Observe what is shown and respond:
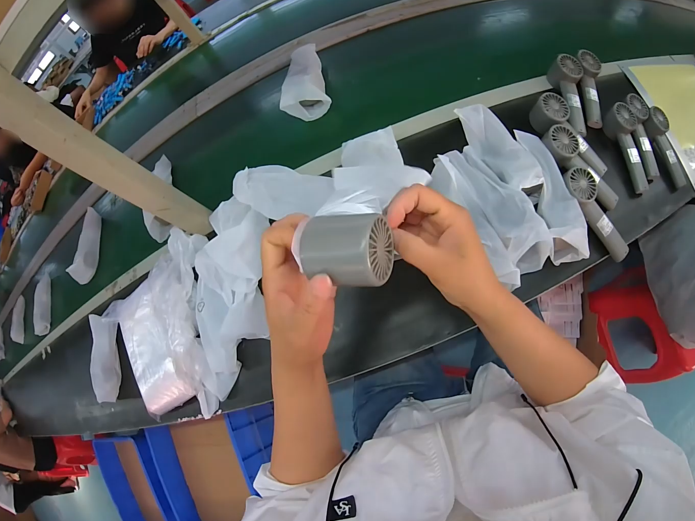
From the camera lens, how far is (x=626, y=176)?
0.367 m

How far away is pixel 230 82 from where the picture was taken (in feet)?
2.020

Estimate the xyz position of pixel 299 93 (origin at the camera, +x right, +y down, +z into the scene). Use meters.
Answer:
(-0.086, -0.290, 0.487)

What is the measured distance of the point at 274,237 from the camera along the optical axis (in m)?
0.256

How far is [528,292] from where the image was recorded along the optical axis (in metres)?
0.385

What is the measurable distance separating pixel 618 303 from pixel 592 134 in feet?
2.298

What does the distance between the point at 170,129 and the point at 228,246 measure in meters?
0.456

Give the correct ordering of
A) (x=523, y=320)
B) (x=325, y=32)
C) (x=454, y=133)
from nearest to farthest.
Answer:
(x=523, y=320), (x=454, y=133), (x=325, y=32)

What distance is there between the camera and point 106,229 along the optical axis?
641 millimetres

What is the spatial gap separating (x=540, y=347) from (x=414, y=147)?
32.3 centimetres

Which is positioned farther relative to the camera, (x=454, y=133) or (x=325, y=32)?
(x=325, y=32)

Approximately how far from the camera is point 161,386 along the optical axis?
1.439ft

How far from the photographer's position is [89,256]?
58.3 cm

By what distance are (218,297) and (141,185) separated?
0.215m

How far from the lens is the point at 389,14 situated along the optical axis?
0.560 meters

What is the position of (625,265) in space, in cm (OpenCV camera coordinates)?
(93.7, 1.6, 74.6)

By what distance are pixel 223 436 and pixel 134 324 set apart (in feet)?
2.457

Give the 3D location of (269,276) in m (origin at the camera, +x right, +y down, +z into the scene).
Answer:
(-0.065, 0.013, 0.259)

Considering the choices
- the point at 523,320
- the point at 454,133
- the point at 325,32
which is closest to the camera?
the point at 523,320

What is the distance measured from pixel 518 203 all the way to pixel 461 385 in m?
0.295

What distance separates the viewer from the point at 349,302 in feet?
1.579

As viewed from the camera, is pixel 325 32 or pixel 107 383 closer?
pixel 107 383
